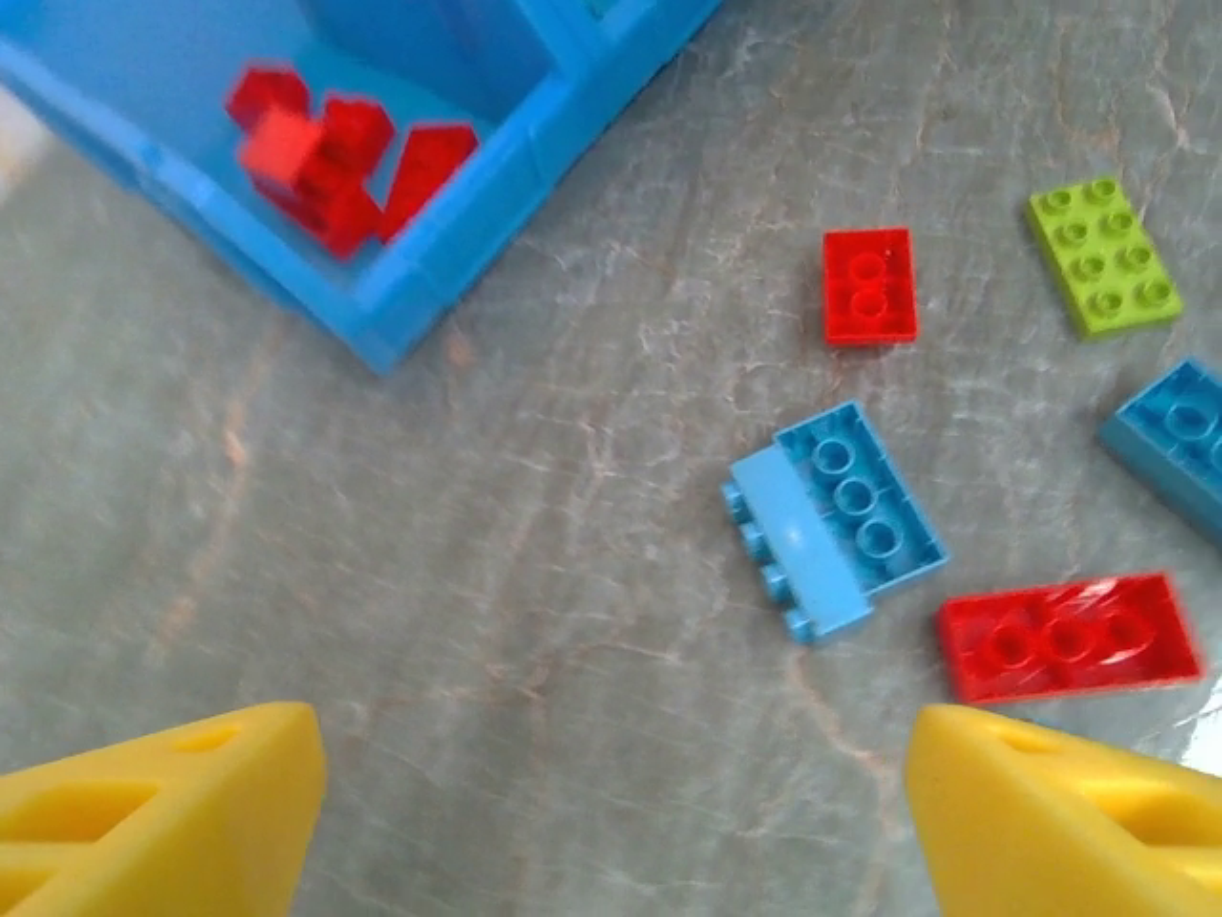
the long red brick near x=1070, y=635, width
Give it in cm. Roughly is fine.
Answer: 3 centimetres
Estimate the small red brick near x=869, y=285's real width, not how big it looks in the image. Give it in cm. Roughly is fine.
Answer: 3 centimetres
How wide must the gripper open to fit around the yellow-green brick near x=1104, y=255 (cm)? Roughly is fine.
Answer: 4 centimetres
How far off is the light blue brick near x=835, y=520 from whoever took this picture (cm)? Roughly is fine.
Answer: 26 centimetres
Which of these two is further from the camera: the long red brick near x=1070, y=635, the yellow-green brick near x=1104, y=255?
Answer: The yellow-green brick
